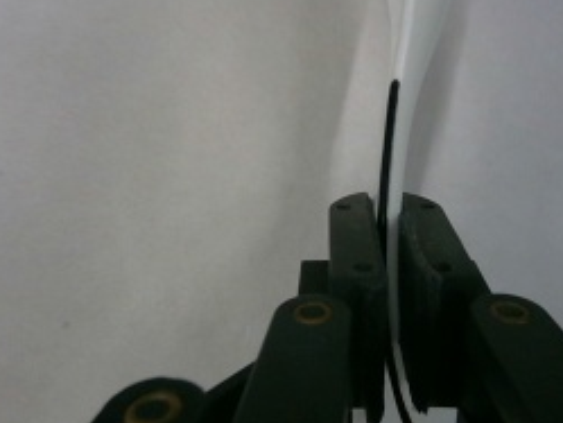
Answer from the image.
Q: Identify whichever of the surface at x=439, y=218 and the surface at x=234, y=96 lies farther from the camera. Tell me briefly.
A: The surface at x=234, y=96, I'd say.
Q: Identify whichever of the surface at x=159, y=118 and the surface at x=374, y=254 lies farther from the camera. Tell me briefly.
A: The surface at x=159, y=118, I'd say.
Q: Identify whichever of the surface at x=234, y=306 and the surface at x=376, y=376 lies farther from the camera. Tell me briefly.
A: The surface at x=234, y=306, I'd say.
